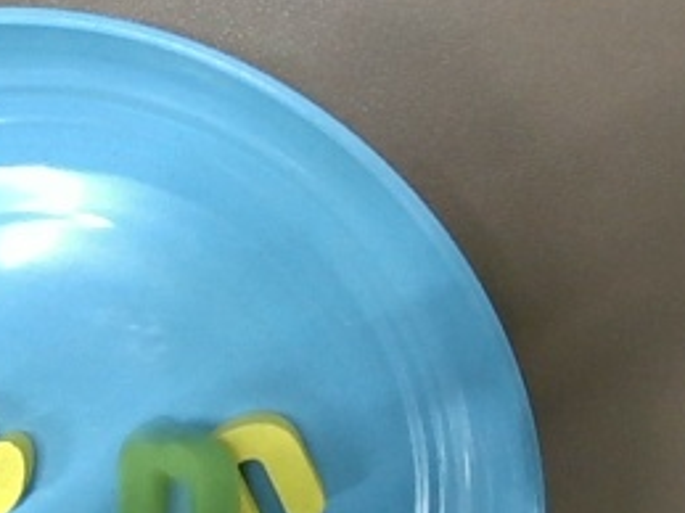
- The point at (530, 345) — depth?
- 215 millimetres
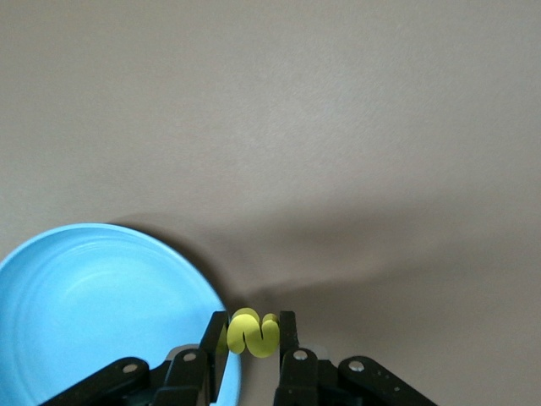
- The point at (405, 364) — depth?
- 231 millimetres
